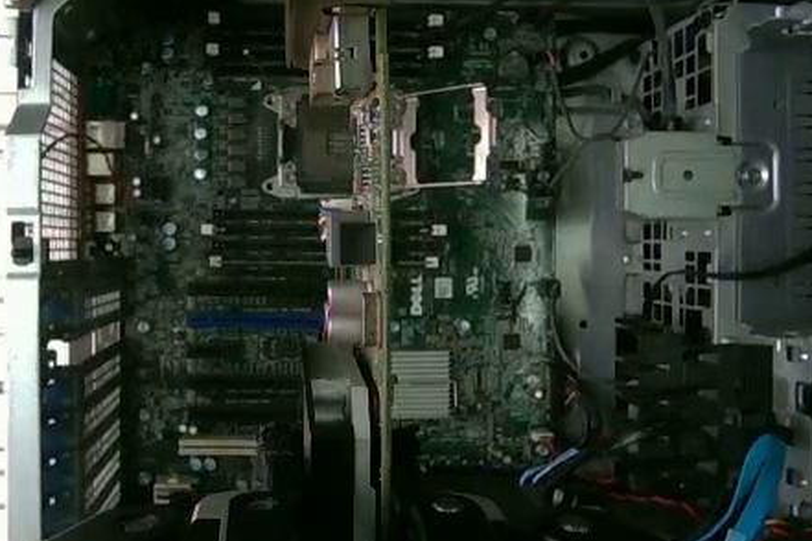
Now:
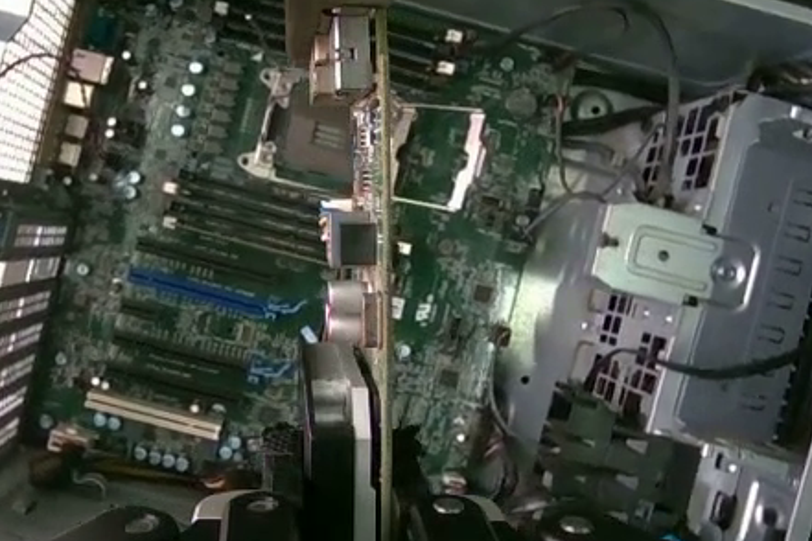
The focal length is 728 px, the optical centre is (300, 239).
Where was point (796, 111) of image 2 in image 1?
[780, 10]
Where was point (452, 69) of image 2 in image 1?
[441, 51]
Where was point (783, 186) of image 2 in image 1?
[782, 82]
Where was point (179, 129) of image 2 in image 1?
[201, 172]
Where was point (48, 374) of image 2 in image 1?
[136, 432]
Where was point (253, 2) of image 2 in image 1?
[240, 37]
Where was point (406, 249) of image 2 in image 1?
[441, 230]
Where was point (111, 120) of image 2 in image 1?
[135, 180]
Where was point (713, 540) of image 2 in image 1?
[804, 428]
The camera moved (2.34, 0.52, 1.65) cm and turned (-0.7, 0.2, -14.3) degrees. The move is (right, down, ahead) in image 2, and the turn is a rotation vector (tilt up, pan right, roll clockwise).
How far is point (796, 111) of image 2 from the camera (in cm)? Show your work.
In image 1: (780, 10)
Lens distortion: small
Corrected for the turn = (780, 10) rotated by (0.7, -0.2, 14.3) degrees = (821, 126)
Parallax in x = 821 - 796 = 25 px
Pixels from centre = 821 - 300 = 521 px
Depth = (focal length · move right - pixels from centre · move ahead) / parallax = (728 · 2.34 - 521 · 1.65) / 25 = (1703.52 - 859.65) / 25 = 843.87 / 25 = 33.8 cm
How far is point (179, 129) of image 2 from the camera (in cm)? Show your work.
In image 1: (201, 172)
Lens distortion: small
Corrected for the turn = (201, 172) rotated by (0.7, -0.2, 14.3) degrees = (219, 140)
Parallax in x = 219 - 179 = 40 px
Pixels from centre = 219 - 300 = -81 px
Depth = (focal length · move right - pixels from centre · move ahead) / parallax = (728 · 2.34 - (-81) · 1.65) / 40 = (1703.52 - (-133.65)) / 40 = 1837.17 / 40 = 45.9 cm
